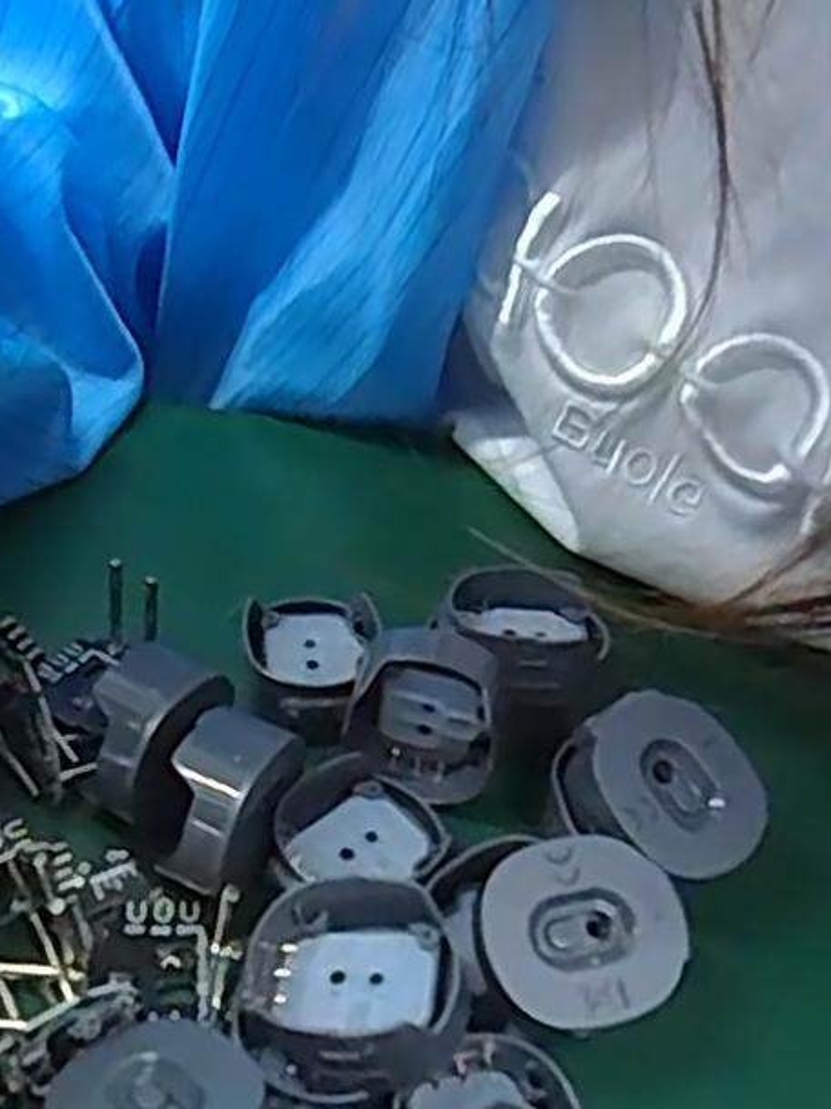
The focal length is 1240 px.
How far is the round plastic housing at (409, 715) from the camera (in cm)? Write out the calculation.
Endpoints: (432, 626), (434, 806)
Physical size ~ 2.9 cm
Size in the image = sqrt((434 - 432)**2 + (806 - 626)**2) = 180 px
Depth = focal length * physical size / size in the image = 1240 * 2.9 / 180 = 20.0 cm
